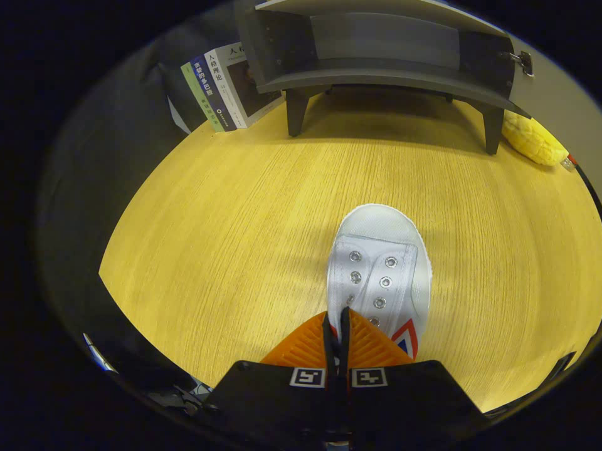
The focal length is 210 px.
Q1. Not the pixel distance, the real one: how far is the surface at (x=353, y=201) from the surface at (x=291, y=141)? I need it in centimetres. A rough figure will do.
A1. 16 cm.

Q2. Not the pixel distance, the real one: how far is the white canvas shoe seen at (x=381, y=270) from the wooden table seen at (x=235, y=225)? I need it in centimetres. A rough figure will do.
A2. 16 cm.

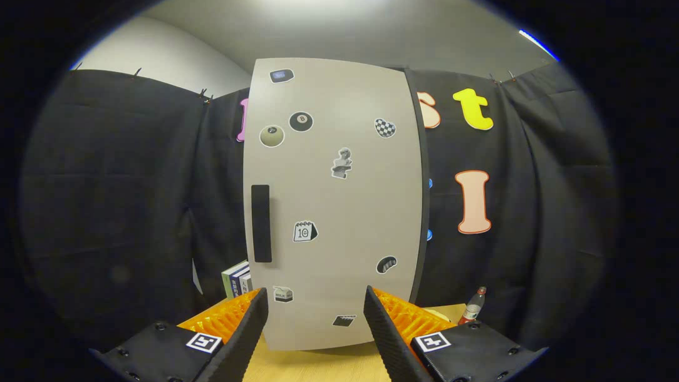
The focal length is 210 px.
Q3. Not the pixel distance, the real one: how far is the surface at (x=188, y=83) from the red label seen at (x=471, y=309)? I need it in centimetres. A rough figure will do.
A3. 200 cm.

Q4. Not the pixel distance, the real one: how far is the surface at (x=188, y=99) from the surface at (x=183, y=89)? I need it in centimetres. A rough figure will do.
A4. 9 cm.

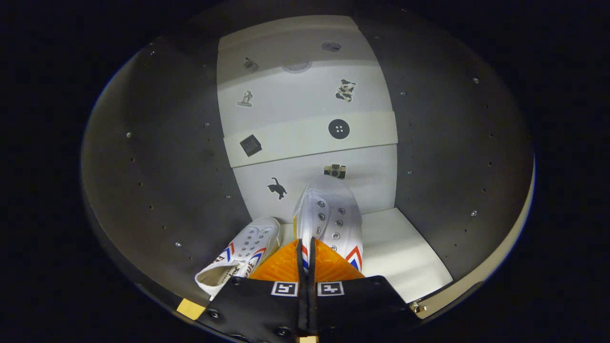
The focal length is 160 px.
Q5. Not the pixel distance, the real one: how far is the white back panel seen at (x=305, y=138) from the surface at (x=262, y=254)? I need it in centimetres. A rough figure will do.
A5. 23 cm.

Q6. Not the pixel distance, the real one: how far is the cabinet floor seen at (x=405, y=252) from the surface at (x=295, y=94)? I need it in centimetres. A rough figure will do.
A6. 36 cm.

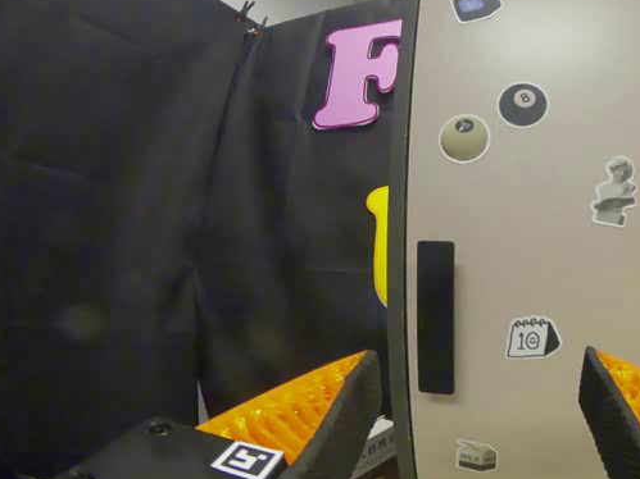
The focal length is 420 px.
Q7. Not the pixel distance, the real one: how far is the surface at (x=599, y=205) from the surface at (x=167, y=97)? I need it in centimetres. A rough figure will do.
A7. 104 cm.

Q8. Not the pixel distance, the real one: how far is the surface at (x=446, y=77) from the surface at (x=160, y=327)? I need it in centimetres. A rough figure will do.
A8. 95 cm.

